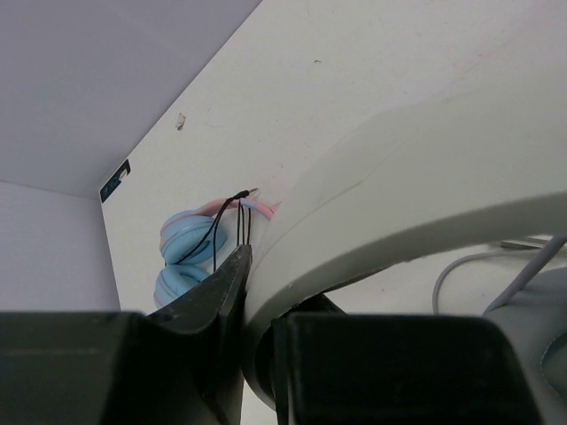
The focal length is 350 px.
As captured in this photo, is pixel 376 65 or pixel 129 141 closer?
pixel 376 65

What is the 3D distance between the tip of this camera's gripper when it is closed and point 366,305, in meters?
0.237

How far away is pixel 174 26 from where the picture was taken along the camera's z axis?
51.0cm

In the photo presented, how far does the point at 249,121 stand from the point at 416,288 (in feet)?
1.031

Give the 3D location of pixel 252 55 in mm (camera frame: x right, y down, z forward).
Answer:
(-37, -239, 515)

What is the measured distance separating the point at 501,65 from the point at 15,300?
689mm

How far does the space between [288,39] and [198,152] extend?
21.5 cm

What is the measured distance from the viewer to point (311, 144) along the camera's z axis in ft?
1.397

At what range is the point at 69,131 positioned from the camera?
1.928ft

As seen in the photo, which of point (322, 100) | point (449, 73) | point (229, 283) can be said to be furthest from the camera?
point (322, 100)

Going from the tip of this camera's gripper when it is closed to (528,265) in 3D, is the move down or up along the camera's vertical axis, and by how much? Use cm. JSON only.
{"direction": "down", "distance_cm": 2.2}

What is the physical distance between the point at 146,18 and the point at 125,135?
223 millimetres

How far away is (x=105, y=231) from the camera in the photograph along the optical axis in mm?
710

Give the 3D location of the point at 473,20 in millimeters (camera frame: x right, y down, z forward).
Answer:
(191, -190, 335)

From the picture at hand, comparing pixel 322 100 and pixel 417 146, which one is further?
pixel 322 100

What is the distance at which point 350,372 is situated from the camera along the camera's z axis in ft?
0.100

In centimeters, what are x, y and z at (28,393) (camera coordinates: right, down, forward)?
(-2.1, 1.5, 3.0)

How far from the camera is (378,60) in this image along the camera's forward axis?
39.0 cm

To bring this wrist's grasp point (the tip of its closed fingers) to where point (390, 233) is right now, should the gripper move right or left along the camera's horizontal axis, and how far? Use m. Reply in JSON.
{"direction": "right", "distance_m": 0.025}

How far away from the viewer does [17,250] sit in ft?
1.849

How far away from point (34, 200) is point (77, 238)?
0.102 meters

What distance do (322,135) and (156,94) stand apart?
33.5cm

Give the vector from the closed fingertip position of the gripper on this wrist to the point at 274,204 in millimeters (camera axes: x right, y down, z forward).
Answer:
(2, -30, 277)

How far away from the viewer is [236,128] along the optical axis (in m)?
0.509

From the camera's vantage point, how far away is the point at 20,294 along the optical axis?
53.0 centimetres

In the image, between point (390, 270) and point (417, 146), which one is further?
point (390, 270)

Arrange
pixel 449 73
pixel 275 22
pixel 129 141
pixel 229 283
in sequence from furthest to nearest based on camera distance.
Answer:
pixel 129 141, pixel 275 22, pixel 449 73, pixel 229 283
